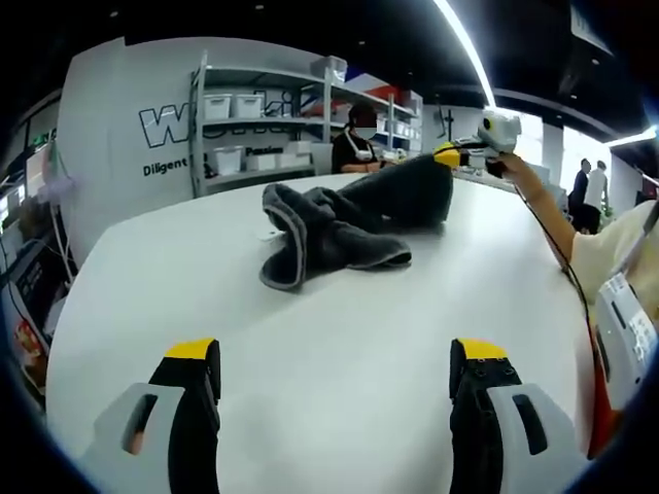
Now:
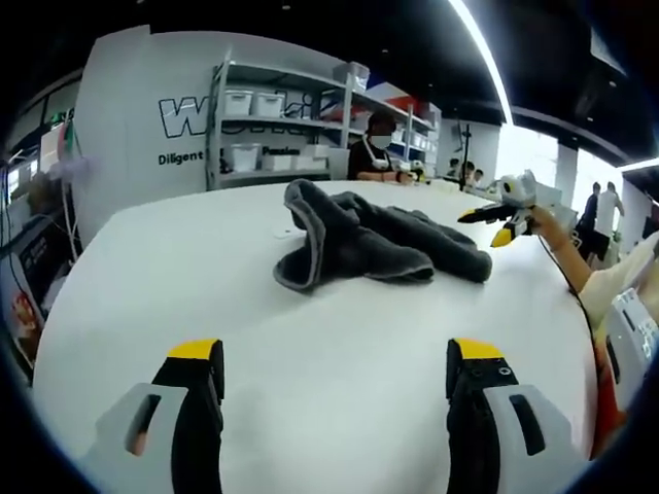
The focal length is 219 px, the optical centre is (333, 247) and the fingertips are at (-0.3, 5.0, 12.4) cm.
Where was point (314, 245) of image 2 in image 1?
[299, 244]
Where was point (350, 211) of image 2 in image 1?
[325, 206]
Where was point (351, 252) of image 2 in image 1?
[332, 246]
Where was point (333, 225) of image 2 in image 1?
[311, 223]
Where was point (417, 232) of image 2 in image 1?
[392, 219]
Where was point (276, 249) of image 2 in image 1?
[261, 252]
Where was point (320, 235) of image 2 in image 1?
[303, 234]
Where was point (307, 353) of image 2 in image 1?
[298, 349]
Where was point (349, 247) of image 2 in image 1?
[329, 242]
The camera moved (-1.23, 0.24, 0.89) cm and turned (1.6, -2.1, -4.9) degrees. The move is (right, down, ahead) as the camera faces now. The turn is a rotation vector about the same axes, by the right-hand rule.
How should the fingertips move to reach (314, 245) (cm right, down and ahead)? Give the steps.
Same point in image 1: (299, 244)
Lens distortion: small
Corrected for the turn = (299, 244) rotated by (-1.6, 2.1, 4.9) degrees = (307, 248)
Parallax in x = 307 - 314 = -7 px, too small to triangulate
Estimated depth ≈ 22.3 cm
Right of the camera = (x - centre x) · depth / focal length = (314 - 333) · 22.3 / 219 = -1.9 cm
Down from the camera = (y - centre y) · depth / focal length = (245 - 247) · 22.3 / 219 = -0.2 cm
From the fingertips = (right, down, depth) - fingertips = (-1.9, -0.2, 22.3) - (-0.3, 5.0, 12.4) = (-1.6, -5.2, 9.9) cm
Would the fingertips close on that exact spot? no
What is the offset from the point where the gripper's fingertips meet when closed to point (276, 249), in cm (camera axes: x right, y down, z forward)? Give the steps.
Same point in image 1: (261, 252)
Lens distortion: small
Corrected for the turn = (261, 252) rotated by (-1.6, 2.1, 4.9) degrees = (269, 252)
Parallax in x = 269 - 276 = -7 px, too small to triangulate
Estimated depth ≈ 34.5 cm
Right of the camera ≈ -9.3 cm
Down from the camera ≈ 0.3 cm
From the fingertips = (right, down, depth) - fingertips = (-9.3, 0.3, 34.5) - (-0.3, 5.0, 12.4) = (-9.0, -4.7, 22.1) cm
Would the fingertips close on that exact spot? no
